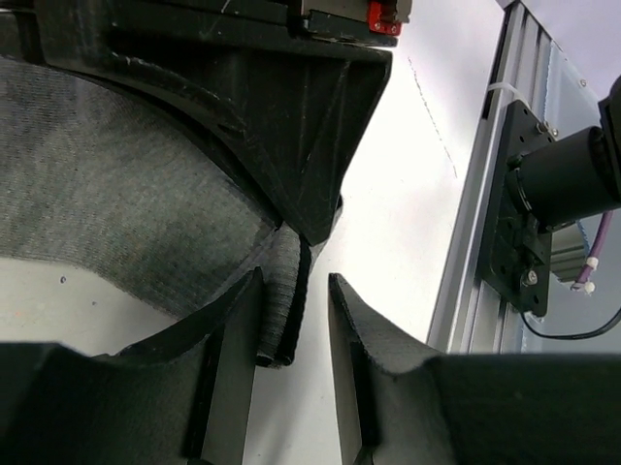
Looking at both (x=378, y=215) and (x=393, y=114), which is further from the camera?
(x=393, y=114)

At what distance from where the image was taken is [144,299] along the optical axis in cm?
14.6

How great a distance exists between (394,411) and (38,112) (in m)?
0.164

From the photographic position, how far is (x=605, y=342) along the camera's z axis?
0.330 metres

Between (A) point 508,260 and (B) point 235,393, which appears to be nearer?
(B) point 235,393

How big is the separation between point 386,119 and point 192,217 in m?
0.158

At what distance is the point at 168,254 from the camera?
6.11 inches

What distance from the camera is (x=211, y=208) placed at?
0.167m

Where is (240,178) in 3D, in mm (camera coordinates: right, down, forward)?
(-26, -22, 146)

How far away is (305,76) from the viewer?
0.385 feet

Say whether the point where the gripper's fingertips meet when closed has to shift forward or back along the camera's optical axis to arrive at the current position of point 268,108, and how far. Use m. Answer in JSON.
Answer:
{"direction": "back", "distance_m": 0.038}

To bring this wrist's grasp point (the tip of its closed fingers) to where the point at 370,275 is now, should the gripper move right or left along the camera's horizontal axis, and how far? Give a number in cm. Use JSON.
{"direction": "right", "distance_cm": 4.0}

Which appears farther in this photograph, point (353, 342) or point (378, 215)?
point (378, 215)

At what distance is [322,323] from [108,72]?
0.145 metres

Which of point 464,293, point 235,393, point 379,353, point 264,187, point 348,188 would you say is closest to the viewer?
point 379,353

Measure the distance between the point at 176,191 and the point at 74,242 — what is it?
43 millimetres

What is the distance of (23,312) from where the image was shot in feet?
0.413

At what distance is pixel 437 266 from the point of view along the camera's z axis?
0.801 feet

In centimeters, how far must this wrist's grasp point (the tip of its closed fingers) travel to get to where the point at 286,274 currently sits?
0.4

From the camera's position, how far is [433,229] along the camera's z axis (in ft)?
0.830

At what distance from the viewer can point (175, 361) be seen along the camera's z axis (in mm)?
62

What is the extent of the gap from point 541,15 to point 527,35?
0.157ft

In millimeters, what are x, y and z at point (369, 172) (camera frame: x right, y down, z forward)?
(37, -38, 234)

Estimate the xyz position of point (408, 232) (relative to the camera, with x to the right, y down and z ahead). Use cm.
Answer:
(6.3, -0.1, 23.9)

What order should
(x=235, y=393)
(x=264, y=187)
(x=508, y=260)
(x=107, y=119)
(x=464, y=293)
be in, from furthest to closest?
(x=508, y=260)
(x=464, y=293)
(x=107, y=119)
(x=264, y=187)
(x=235, y=393)

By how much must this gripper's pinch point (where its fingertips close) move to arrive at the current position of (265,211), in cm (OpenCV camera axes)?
(-1.3, -2.8, 1.6)

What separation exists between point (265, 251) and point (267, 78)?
78 millimetres
